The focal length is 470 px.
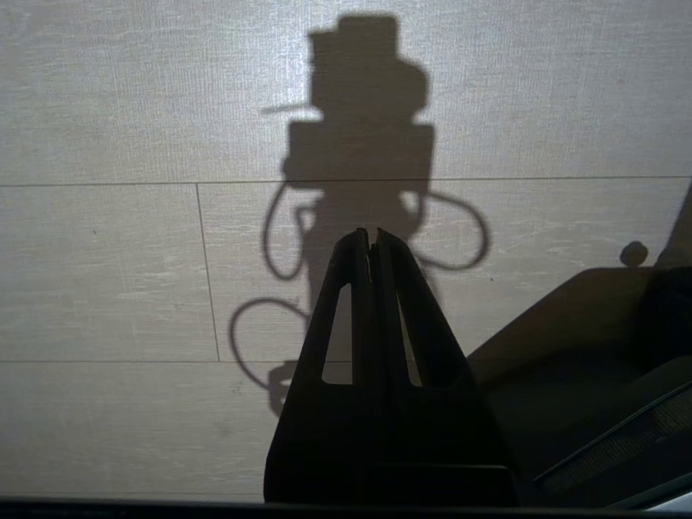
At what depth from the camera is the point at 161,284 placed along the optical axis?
465mm

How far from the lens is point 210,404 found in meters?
0.523

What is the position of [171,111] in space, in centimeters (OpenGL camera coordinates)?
(-15.4, 13.0, -40.5)

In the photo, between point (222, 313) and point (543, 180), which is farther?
point (222, 313)

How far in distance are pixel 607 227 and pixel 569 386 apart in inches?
6.17

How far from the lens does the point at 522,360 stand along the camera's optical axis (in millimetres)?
507

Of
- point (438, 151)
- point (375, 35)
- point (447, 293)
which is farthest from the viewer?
point (447, 293)

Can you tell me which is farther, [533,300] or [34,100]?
[533,300]

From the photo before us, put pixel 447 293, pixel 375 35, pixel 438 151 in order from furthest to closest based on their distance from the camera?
pixel 447 293
pixel 438 151
pixel 375 35

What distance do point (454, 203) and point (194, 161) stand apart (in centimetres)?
24.2

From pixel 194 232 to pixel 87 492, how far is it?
0.392 metres

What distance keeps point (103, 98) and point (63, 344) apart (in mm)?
268

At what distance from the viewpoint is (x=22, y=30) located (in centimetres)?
37.9

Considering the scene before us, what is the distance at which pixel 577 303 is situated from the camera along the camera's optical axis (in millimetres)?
483

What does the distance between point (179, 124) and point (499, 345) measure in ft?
1.263

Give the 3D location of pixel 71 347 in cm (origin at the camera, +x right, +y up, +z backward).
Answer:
(-29.9, -9.6, -49.3)

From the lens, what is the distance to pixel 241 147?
0.418 meters

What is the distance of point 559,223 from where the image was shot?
1.482ft

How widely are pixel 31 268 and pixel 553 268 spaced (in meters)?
0.524

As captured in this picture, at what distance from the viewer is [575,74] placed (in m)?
0.402

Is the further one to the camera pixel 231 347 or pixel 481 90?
pixel 231 347

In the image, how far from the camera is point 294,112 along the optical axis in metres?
0.408

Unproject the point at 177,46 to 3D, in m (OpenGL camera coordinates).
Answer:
(-0.141, 0.178, -0.386)
